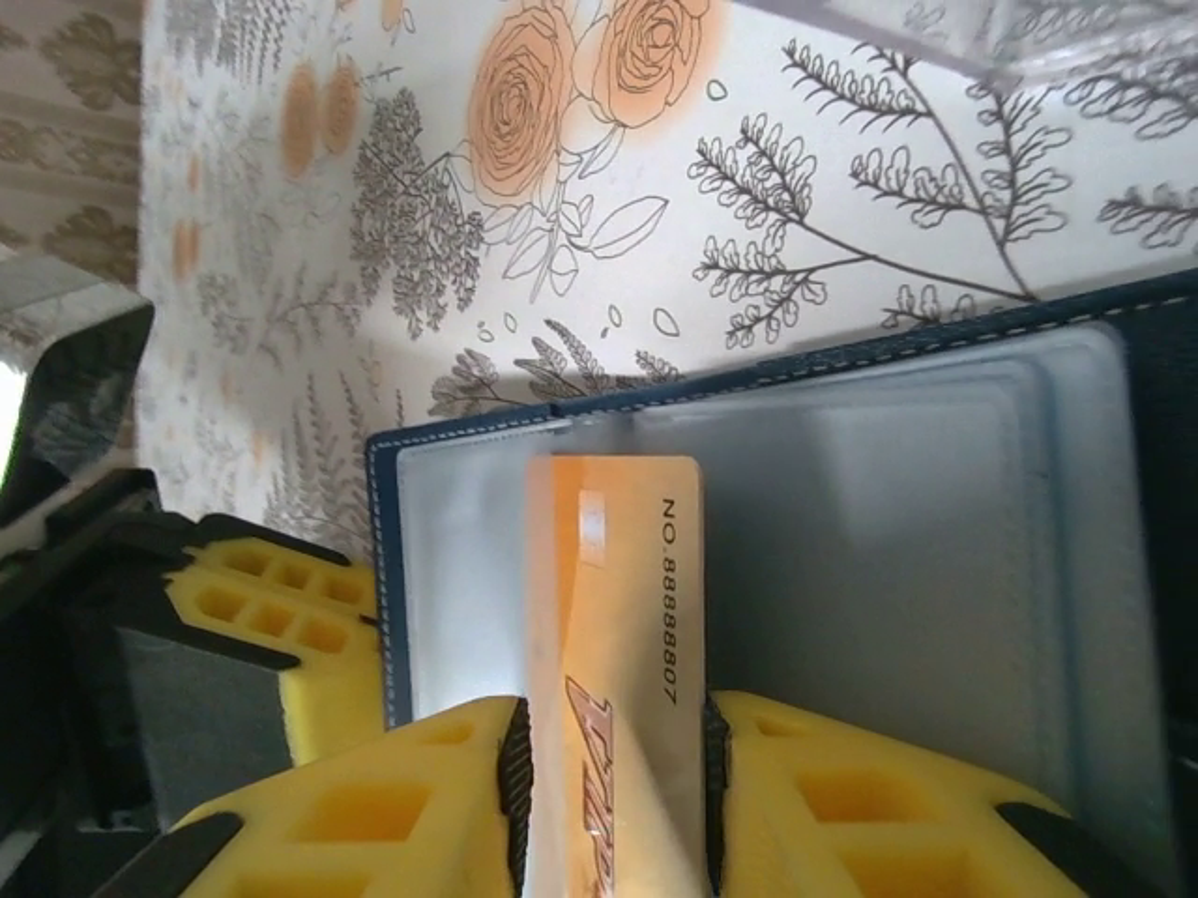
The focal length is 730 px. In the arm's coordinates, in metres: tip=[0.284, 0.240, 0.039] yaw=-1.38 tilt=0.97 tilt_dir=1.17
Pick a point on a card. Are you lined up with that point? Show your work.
Card: at (618, 562)
Where the gripper would land if lowered straight down: (636, 720)
Error right in the picture ≈ -0.004 m
Error up in the picture ≈ 0.020 m
Picture right, in the arm's axes = (cos(yaw), sin(yaw)) = (cos(-1.38), sin(-1.38)) = (0.190, -0.982)
Picture up, in the arm's axes = (-sin(yaw), cos(yaw)) = (0.982, 0.190)
Move = error right · picture right + error up · picture up = -0.004 · (0.190, -0.982) + 0.020 · (0.982, 0.190) = (0.019, 0.008) m
Target = tip + move = (0.284, 0.240) + (0.019, 0.008) = (0.303, 0.248) m
Length of the move = √(0.019² + 0.008²) = 0.021 m
Lined up (within 0.02 m)? 0.021 ≥ 0.02, so no
